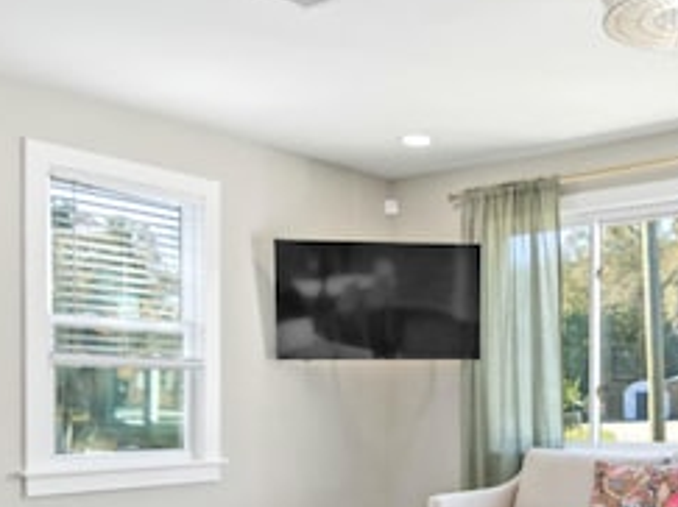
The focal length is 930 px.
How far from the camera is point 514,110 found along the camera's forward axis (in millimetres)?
4547

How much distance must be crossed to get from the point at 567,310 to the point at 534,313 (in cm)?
22

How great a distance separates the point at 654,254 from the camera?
479 centimetres

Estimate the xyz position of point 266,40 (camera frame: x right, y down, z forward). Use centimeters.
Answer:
(-25, -81, 384)

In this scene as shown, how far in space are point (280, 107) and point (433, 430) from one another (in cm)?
215

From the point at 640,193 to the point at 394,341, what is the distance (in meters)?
1.59

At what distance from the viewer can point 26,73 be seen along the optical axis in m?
4.39

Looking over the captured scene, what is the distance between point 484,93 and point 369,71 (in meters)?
0.57

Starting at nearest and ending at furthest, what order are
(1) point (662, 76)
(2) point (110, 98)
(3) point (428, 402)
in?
(1) point (662, 76) → (2) point (110, 98) → (3) point (428, 402)

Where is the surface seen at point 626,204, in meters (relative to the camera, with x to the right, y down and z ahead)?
(1.55, -0.27, 4.87)

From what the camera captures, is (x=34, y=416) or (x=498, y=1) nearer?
(x=498, y=1)

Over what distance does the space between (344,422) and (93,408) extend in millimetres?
1565

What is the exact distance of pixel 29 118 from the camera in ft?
14.7

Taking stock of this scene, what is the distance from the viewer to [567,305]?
5116 mm

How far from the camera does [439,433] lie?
5576mm

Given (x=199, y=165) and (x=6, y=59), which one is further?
(x=199, y=165)

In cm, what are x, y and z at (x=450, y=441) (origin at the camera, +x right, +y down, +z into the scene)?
(67, 114, 550)

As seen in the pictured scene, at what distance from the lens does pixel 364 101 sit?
4.53 meters

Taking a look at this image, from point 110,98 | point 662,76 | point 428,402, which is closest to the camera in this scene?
point 662,76

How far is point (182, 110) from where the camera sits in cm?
482

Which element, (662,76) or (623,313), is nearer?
(662,76)

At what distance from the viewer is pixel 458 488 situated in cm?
533

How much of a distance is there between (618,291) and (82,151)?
9.00 feet
